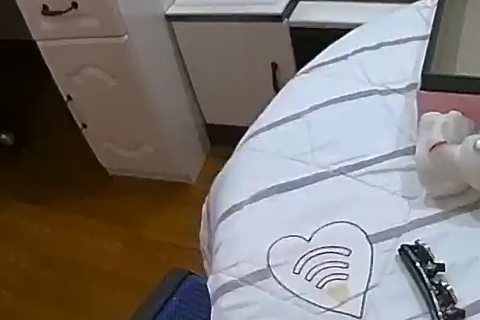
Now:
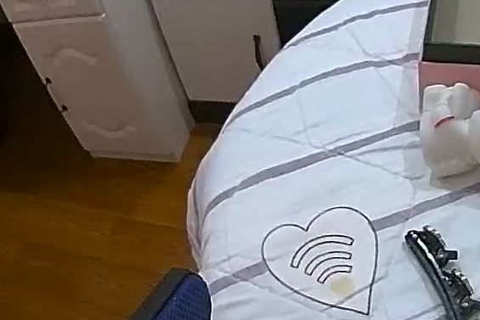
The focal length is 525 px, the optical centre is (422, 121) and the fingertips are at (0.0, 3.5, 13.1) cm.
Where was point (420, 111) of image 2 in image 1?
[417, 136]
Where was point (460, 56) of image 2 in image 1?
[456, 86]
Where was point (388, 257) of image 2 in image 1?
[382, 267]
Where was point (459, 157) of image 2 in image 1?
[451, 179]
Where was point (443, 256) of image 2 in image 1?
[431, 268]
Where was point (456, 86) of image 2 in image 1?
[450, 113]
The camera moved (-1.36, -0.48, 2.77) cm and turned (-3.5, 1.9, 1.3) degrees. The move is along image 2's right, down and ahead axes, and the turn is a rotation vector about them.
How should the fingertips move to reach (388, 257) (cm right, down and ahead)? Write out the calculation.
Same point in image 1: (382, 267)
Lens distortion: too large to triangulate
Depth ~ 27.8 cm
Right of the camera ~ -1.8 cm
Down from the camera ~ 7.4 cm
Offset = (right, down, depth) - fingertips = (-1.8, 7.4, 27.8) - (0.0, 3.5, 13.1) = (-1.8, 3.9, 14.7) cm
If I closed now, would that point be between the fingertips? no
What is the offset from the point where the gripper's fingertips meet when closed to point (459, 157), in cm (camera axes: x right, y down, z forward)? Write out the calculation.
Same point in image 1: (451, 179)
Lens distortion: small
Corrected for the turn = (451, 179) rotated by (3.5, -1.9, -1.3) degrees = (434, 146)
Shift in x = 434 - 459 = -25 px
Pixels from centre = 434 - 422 = 12 px
Depth = (focal length * move right - pixels from centre * move ahead) / shift = (525 * (-1.36) - 12 * 2.77) / (-25) = (-714 - 33.24) / (-25) = -747.24 / (-25) = 29.9 cm
Right of the camera = (x - centre x) * depth / focal length = (459 - 422) * 29.9 / 525 = 2.1 cm
Down from the camera = (y - centre y) * depth / focal length = (157 - 121) * 29.9 / 525 = 2.1 cm
Offset = (right, down, depth) - fingertips = (2.1, 2.1, 29.9) - (0.0, 3.5, 13.1) = (2.1, -1.4, 16.8) cm
If I closed now, would that point be between the fingertips? no
